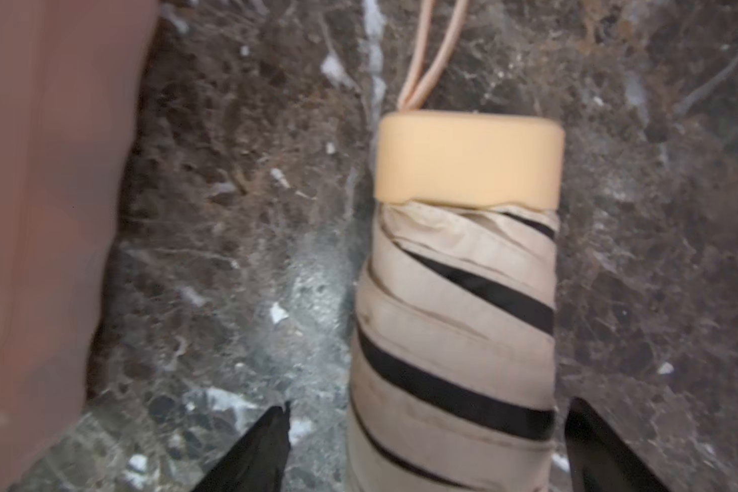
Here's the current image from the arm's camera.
The camera sees the strap at 409,100 at a depth of eleven centimetres.
In the tool frame, the up-or-down offset from the tool line to the strap at 409,100 is seven centimetres up.
My fingers reach the beige umbrella at 438,152 once I move zero centimetres right, seven centimetres up and two centimetres forward.
